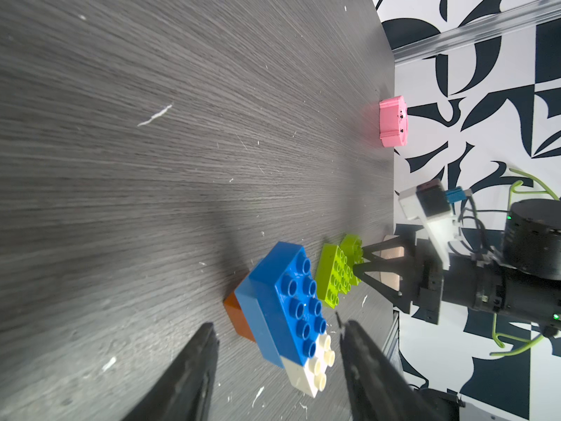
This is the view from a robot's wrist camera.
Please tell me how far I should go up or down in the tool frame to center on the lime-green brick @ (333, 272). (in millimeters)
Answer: Down: 105 millimeters
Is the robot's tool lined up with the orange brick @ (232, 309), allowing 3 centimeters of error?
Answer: Nope
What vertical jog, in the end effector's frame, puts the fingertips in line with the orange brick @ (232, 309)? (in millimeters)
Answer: Down: 46 millimeters
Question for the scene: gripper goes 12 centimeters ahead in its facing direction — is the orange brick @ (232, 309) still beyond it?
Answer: Nope
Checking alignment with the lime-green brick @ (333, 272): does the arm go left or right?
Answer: Right
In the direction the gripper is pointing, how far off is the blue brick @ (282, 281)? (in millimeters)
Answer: 32 millimeters
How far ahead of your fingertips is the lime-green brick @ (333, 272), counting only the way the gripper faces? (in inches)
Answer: 5.9 inches
